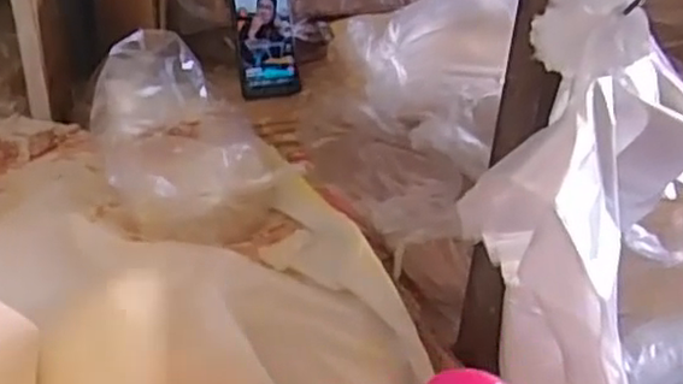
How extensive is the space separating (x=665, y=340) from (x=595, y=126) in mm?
305

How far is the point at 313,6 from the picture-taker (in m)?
1.031

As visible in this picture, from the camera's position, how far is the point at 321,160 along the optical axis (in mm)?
880

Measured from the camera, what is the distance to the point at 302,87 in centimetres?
100.5

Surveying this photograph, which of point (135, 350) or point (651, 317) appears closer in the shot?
point (135, 350)

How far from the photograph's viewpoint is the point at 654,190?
0.492 metres

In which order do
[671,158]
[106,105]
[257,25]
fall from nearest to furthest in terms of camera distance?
[671,158], [106,105], [257,25]

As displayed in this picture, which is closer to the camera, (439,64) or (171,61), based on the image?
(171,61)

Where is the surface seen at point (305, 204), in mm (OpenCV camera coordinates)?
(-37, 12, 760)

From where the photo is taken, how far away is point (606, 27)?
16.11 inches

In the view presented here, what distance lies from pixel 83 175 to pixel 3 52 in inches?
13.67

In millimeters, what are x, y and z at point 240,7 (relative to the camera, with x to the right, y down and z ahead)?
(-129, -233, 961)

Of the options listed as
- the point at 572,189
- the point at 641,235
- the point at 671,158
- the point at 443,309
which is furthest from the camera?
the point at 443,309

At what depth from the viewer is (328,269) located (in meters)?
0.720

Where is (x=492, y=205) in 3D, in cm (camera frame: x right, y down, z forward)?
(8.3, 0.8, 45.0)

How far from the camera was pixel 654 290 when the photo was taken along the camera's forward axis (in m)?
0.673

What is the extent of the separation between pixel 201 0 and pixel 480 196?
2.088ft

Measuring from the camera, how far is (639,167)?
0.477m

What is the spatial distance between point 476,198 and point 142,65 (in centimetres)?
58.1

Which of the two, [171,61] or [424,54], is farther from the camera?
[424,54]

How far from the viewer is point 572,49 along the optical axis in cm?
42.3

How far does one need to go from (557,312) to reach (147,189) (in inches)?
16.08

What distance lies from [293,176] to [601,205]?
374 mm
